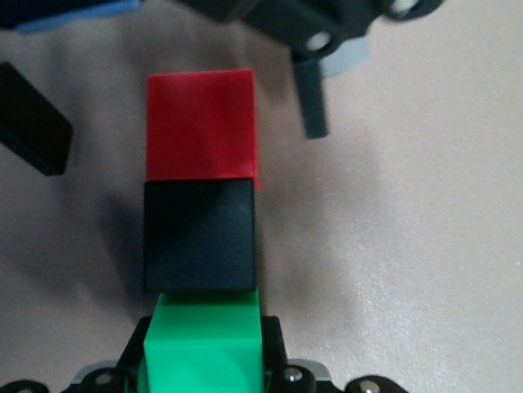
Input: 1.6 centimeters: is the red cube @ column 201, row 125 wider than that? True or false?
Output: true
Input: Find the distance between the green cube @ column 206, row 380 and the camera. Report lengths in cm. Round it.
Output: 12 centimeters.
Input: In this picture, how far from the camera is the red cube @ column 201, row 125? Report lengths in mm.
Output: Close to 135 millimeters.
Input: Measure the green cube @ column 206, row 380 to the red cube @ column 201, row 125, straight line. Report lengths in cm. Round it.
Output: Approximately 7 centimeters.
